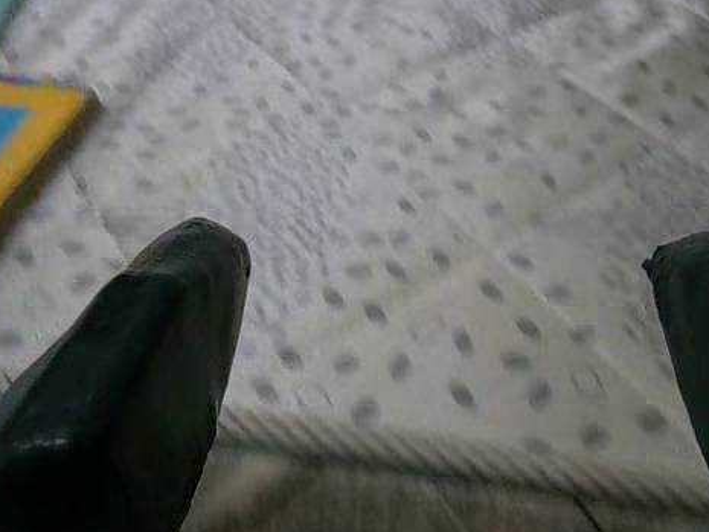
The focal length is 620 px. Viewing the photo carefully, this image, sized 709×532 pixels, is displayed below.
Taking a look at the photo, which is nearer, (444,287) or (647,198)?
(444,287)

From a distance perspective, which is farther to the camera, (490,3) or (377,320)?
(490,3)

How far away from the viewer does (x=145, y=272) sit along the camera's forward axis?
78 millimetres

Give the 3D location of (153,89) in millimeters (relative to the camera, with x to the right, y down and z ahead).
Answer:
(-89, -79, 280)

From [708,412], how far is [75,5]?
0.345m

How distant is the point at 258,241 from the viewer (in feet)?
0.732

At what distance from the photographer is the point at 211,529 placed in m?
0.189

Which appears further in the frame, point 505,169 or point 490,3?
point 490,3

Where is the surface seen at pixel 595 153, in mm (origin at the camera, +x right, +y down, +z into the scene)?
(100, -46, 247)

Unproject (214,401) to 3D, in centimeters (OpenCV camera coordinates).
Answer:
(-1.9, 1.9, 9.0)

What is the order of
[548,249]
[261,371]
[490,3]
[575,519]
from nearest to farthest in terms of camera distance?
[575,519] → [261,371] → [548,249] → [490,3]

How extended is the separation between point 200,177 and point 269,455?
0.115 m

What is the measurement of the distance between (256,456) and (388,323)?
0.182 feet

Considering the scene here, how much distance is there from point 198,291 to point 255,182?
16.8 cm

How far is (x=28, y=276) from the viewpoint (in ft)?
0.714

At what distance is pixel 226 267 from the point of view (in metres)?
0.092

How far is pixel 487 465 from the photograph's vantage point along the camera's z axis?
173 mm

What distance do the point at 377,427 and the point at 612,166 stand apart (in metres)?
0.144

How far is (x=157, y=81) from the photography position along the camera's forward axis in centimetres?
28.4

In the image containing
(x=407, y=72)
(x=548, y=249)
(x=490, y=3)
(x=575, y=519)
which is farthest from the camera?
(x=490, y=3)

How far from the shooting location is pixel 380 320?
0.662ft

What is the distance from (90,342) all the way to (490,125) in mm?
221

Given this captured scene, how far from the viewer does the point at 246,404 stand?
0.186 metres
